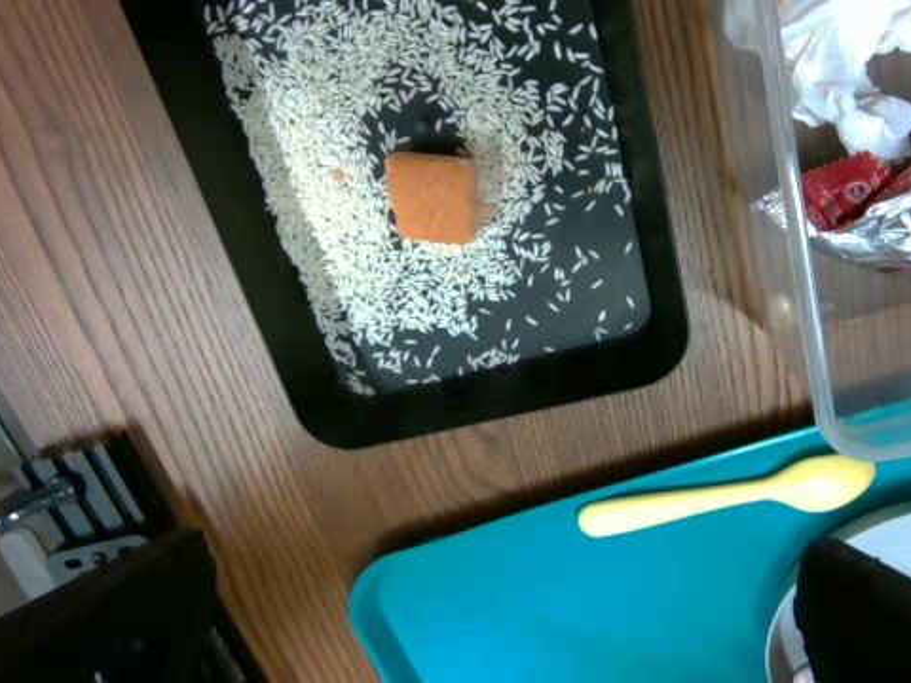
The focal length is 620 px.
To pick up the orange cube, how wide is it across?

3.8 centimetres.

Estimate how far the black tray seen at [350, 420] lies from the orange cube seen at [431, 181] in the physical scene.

12.9 centimetres.

